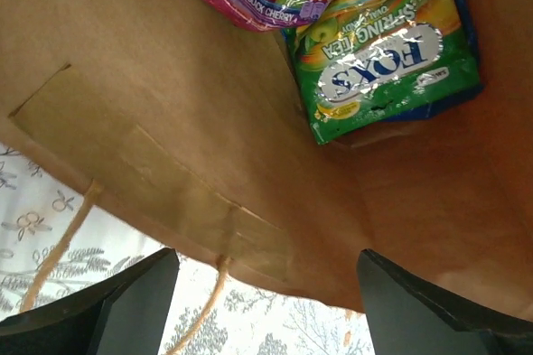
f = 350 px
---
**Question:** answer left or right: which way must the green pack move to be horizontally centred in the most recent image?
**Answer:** left

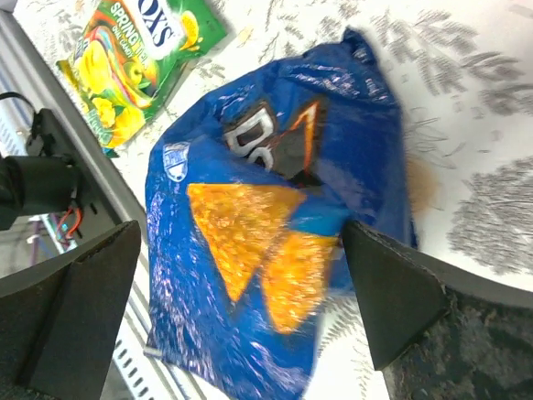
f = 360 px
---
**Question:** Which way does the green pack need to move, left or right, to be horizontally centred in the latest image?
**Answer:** right

